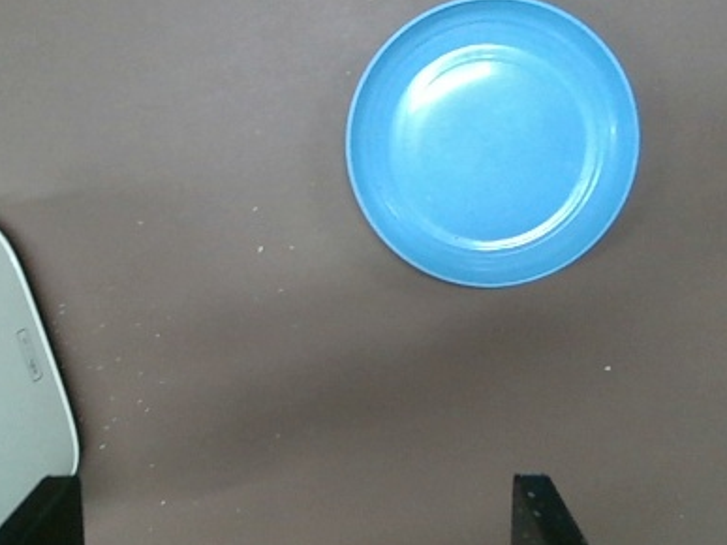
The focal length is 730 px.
Q1. Compare the surface at x=378, y=519 with the surface at x=626, y=158: which one is closer to the camera?
a) the surface at x=378, y=519 b) the surface at x=626, y=158
A1. b

Q2. Estimate the distance between the camera and the surface at x=192, y=295.
a) 541mm b) 815mm
A2. a

Q3. does the surface at x=410, y=498 exceed 200mm in distance from the camera
a) No b) Yes
A3. b

